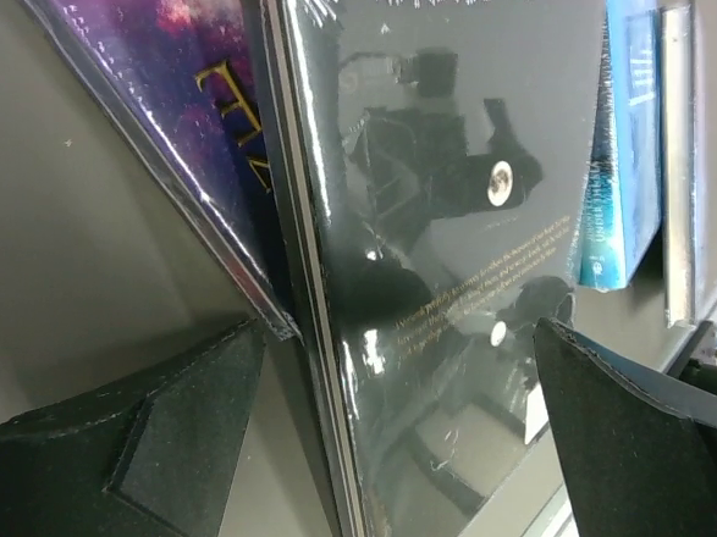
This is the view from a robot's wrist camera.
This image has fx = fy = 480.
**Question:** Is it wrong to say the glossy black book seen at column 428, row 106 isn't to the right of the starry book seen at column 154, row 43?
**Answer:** Yes

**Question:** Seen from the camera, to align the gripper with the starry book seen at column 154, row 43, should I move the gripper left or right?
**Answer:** Left

